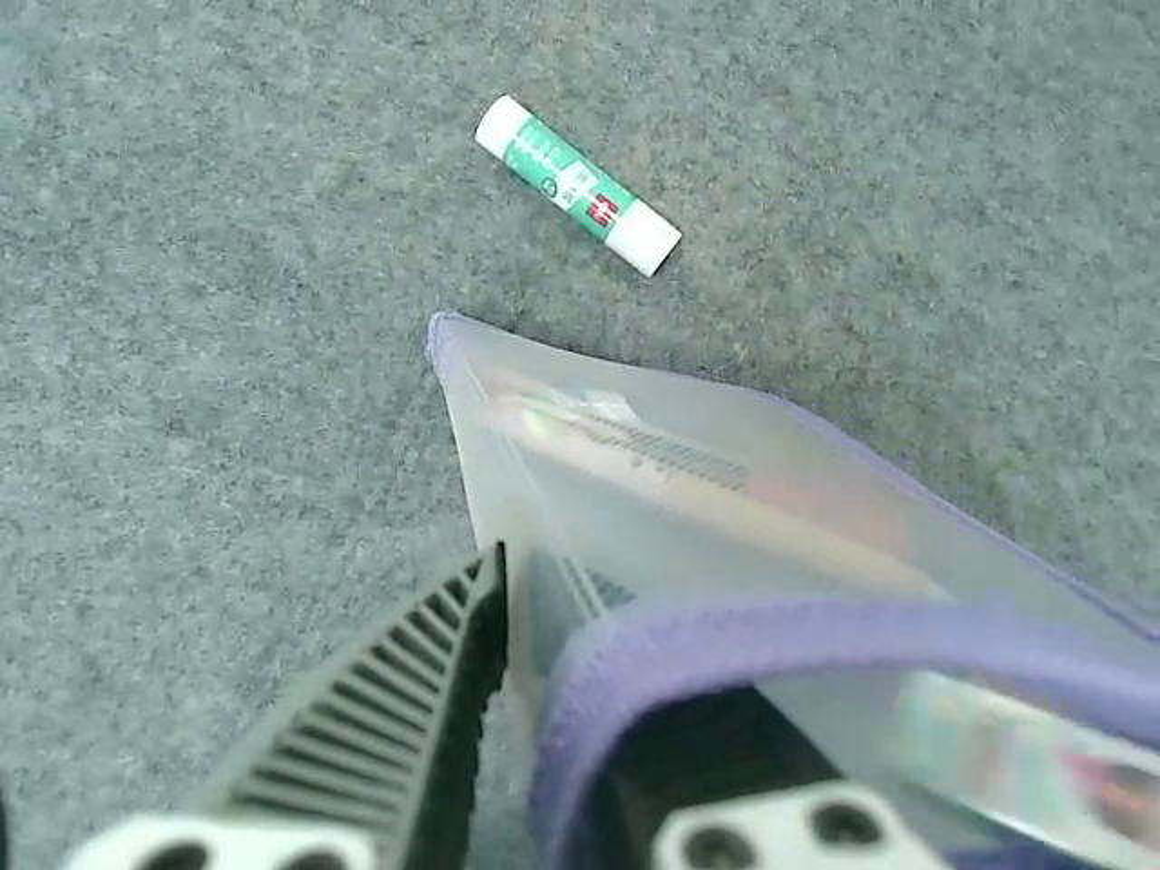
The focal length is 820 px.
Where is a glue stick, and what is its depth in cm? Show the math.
Location: (510, 131)
Edges: (486, 114), (666, 256)
Size in pixels = √((666 - 486)² + (256 - 114)²) = 229 px
True size ≈ 8.0 cm
Distance = focal length · true size / size in pixels = 820 · 8.0 / 229 = 28.6 cm
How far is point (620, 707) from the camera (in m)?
0.092
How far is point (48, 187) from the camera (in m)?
0.279
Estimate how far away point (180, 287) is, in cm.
28.1
